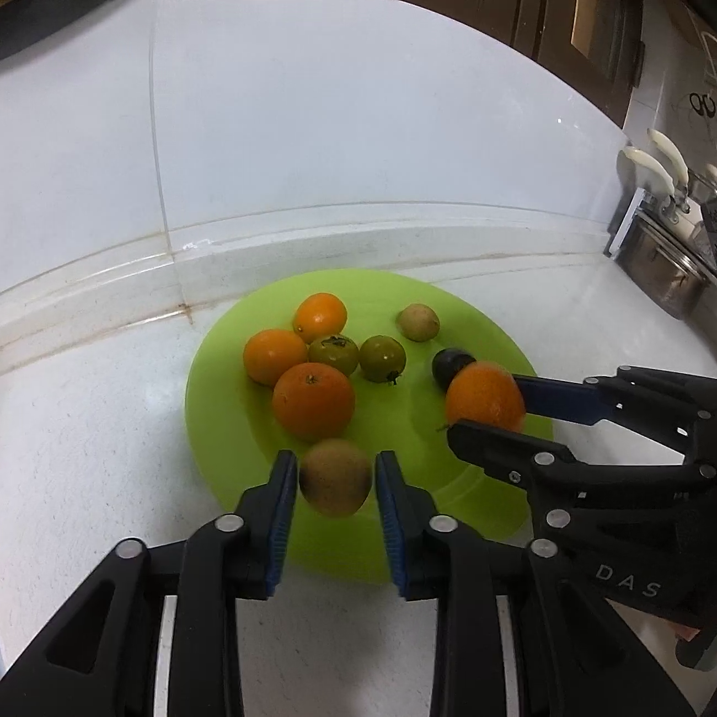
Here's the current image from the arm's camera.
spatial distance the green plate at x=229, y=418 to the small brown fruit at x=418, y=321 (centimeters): 13.4
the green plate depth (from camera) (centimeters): 16.6
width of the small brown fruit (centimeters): 2.8
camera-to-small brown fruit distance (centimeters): 21.7
